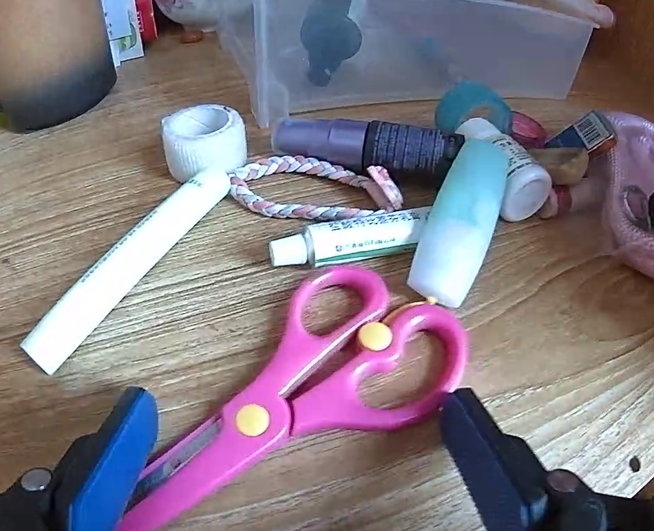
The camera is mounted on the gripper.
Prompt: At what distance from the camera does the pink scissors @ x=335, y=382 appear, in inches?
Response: 4.6 inches

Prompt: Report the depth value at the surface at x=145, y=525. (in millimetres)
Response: 89 millimetres

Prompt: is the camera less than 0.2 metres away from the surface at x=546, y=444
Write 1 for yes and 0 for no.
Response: 1

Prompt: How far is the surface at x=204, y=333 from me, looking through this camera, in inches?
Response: 5.3 inches

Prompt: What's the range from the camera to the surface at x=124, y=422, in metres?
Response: 0.085 metres

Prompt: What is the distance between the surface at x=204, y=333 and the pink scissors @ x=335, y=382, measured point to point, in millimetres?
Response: 47 millimetres

